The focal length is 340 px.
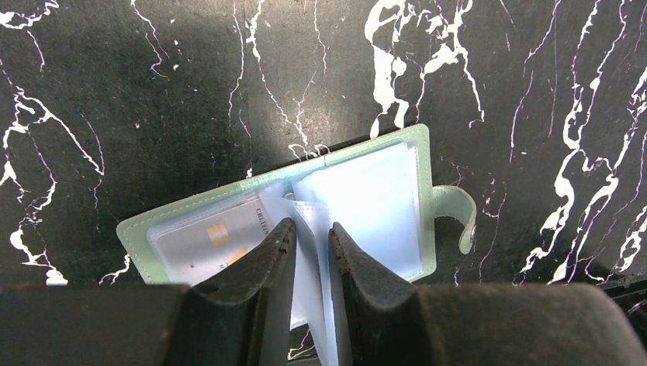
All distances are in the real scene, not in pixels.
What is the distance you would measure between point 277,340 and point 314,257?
0.237ft

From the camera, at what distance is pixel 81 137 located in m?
0.133

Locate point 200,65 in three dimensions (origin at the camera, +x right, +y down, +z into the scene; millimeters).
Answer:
(-50, -48, 136)

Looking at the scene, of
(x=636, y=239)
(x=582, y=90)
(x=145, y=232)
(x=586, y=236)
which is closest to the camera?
(x=145, y=232)

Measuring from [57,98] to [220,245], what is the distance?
0.093 metres

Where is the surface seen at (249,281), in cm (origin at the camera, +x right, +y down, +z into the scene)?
(-1.8, 2.4, 8.0)

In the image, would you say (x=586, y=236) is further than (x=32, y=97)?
Yes

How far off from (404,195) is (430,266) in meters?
0.060

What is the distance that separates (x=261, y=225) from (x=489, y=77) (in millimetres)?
144

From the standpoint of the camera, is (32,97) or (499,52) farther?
(499,52)

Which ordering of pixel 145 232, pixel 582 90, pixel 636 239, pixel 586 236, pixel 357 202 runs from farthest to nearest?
pixel 636 239 > pixel 586 236 > pixel 582 90 > pixel 357 202 > pixel 145 232

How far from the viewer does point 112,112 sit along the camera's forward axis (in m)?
0.133

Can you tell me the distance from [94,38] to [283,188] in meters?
0.098

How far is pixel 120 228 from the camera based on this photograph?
0.500 ft

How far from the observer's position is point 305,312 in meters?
0.199

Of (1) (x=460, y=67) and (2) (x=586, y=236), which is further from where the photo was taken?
(2) (x=586, y=236)

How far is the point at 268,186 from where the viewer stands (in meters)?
0.166

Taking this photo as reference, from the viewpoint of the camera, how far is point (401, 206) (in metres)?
0.193

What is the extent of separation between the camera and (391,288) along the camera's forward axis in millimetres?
76

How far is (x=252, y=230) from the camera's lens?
17.2 cm

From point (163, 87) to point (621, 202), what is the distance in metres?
0.329

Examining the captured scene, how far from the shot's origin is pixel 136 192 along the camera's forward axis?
0.148m

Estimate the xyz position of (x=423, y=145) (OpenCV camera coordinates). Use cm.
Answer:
(5.5, -2.0, 18.4)
